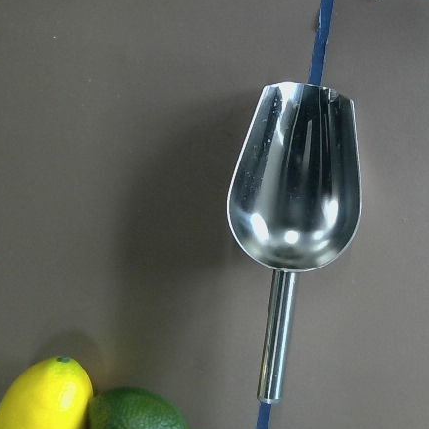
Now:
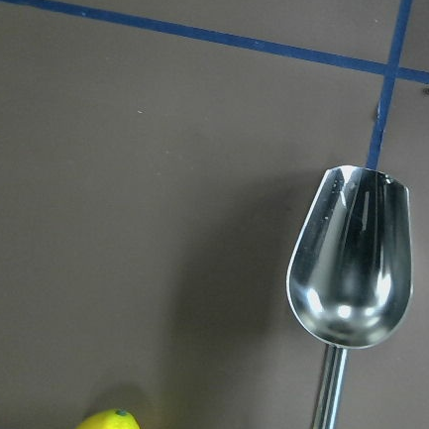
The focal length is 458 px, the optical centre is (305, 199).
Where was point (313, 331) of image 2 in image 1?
[258, 258]
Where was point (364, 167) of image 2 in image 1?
[306, 83]
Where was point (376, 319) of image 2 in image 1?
[326, 242]
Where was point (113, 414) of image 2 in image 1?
[55, 361]
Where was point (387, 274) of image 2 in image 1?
[335, 195]
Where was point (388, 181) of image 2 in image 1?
[332, 97]
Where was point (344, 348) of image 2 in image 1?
[292, 272]
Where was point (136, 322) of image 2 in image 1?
[74, 266]
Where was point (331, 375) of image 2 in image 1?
[280, 301]
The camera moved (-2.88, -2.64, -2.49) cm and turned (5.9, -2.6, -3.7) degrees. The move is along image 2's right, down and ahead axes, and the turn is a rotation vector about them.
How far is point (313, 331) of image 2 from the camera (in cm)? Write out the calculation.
In image 1: (258, 258)
Lens distortion: small
Without the rotation = (258, 258) rotated by (-5.9, 2.6, 3.7) degrees = (273, 304)
Shift in x = 273 - 313 = -40 px
Pixels from centre = 273 - 305 = -32 px
Depth = (focal length * move right - pixels from centre * move ahead) / shift = (458 * (-2.88) - (-32) * (-2.49)) / (-40) = (-1319.04 - 79.68) / (-40) = -1398.72 / (-40) = 35.0 cm
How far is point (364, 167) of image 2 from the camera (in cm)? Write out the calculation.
In image 1: (306, 83)
Lens distortion: small
Without the rotation = (306, 83) rotated by (-5.9, 2.6, 3.7) degrees = (332, 133)
Shift in y = 133 - 167 = -34 px
Pixels from centre = 133 - 199 = -66 px
Depth = (focal length * move down - pixels from centre * move ahead) / shift = (458 * (-2.64) - (-66) * (-2.49)) / (-34) = (-1209.12 - 164.34) / (-34) = -1373.46 / (-34) = 40.4 cm
